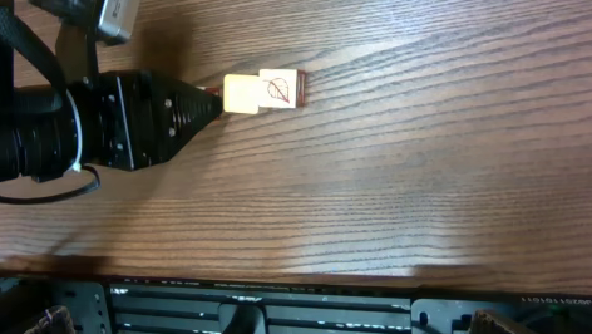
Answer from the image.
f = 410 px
quick check: the surface at x=384, y=294 or the surface at x=218, y=284 closer to cam?
surface at x=384, y=294
what is distance of the surface at x=225, y=42 to the camera
Measure in meters.
0.356
Tell me whether the surface at x=44, y=143 is closer to the camera than the surface at x=468, y=52. Return a boolean.
True
Range to the surface at x=92, y=33 (meters)?
0.261
Find the distance between the surface at x=512, y=158 and the camera. Measure in meters.
0.316
